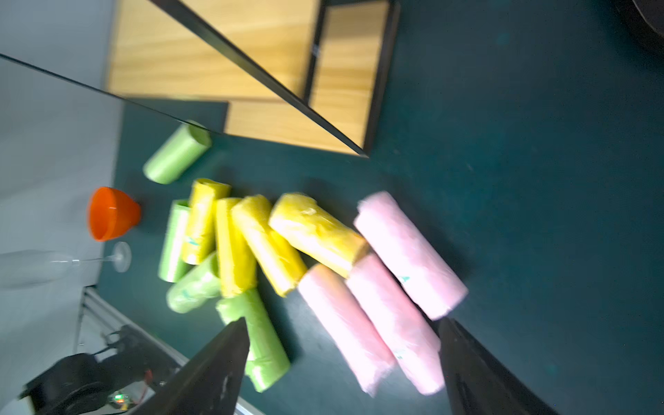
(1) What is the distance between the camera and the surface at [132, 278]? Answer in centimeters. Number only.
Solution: 55.1
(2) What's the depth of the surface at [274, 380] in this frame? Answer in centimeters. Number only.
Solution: 33.3
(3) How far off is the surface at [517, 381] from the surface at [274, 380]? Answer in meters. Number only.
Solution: 0.358
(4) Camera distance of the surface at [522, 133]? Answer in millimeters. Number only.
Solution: 255
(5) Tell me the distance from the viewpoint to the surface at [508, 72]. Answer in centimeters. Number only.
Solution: 26.3
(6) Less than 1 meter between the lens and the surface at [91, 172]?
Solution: yes
